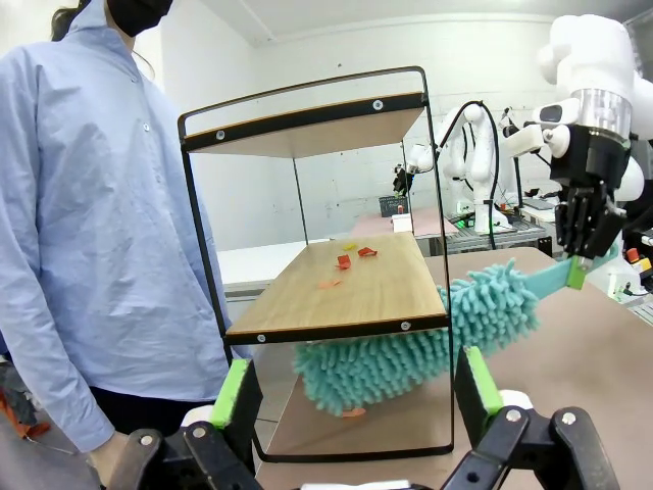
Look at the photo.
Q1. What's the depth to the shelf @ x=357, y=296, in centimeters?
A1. Roughly 38.3 centimeters.

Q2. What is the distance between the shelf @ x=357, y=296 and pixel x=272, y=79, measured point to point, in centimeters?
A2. About 348.6 centimeters, straight-line.

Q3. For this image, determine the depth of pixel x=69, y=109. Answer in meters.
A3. Approximately 0.357 meters.

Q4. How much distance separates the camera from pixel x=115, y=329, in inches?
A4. Its depth is about 16.2 inches.

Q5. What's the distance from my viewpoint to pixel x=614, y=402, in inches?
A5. The camera is 12.4 inches from pixel x=614, y=402.

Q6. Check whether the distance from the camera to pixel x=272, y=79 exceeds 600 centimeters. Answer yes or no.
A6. No.

